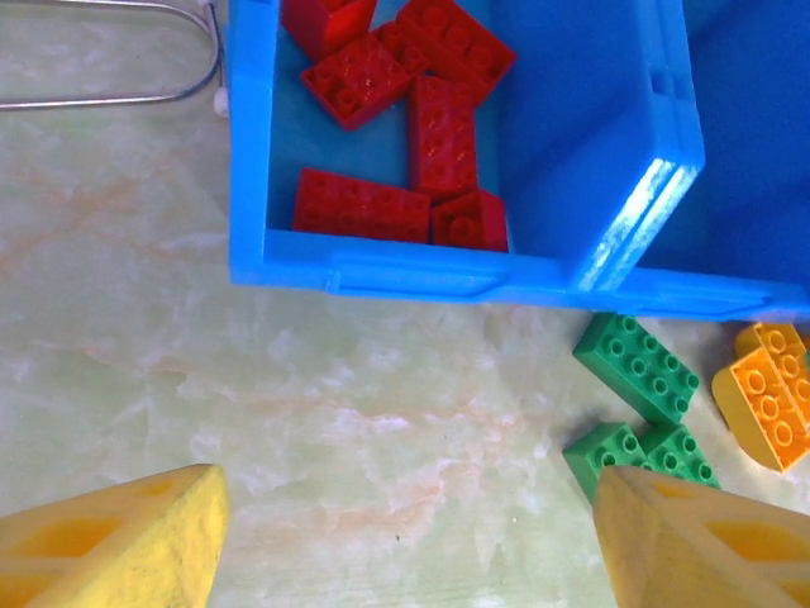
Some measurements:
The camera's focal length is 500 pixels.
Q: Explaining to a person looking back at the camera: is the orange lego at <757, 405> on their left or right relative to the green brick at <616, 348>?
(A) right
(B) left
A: (B) left
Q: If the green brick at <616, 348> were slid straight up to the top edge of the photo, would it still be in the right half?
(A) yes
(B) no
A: (A) yes
